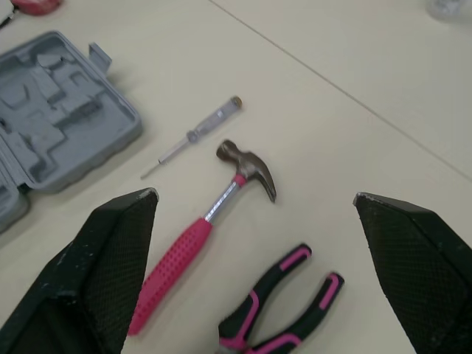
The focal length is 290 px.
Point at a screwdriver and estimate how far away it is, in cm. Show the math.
Position in the image: (233, 105)
Endpoints: (141, 177), (240, 99)
Size in pixels = √((240 - 141)² + (177 - 99)²) = 126 px
Actual size ≈ 12.9 cm
Distance = focal length × actual size / size in pixels = 290 × 12.9 / 126 = 29.7 cm
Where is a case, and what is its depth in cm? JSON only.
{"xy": [66, 119], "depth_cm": 29.8}
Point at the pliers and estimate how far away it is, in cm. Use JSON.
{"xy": [234, 328], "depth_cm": 20.6}
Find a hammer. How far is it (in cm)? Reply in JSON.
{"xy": [251, 167], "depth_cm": 26.4}
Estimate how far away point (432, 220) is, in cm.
7.1
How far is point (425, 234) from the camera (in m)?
0.07
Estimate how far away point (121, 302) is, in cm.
7.0
